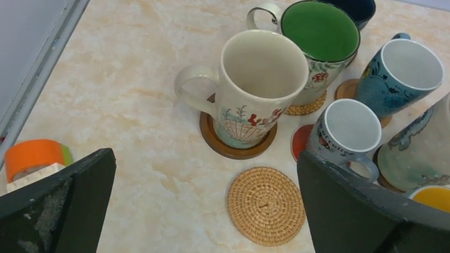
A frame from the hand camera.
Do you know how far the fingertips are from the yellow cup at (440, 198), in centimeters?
Estimated at 29.1 centimeters.

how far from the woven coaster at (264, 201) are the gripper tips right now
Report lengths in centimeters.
Distance is 27.8 centimeters.

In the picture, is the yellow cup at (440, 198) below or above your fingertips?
The yellow cup at (440, 198) appears below the fingertips in the picture.

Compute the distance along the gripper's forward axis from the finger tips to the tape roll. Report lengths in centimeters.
Approx. 11.5 centimeters.

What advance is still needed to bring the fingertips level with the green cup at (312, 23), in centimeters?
The green cup at (312, 23): 29.2 centimeters.

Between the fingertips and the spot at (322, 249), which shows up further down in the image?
The spot at (322, 249) is further down in the image.

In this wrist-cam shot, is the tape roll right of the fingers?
Nope.

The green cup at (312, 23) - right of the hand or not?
Yep.

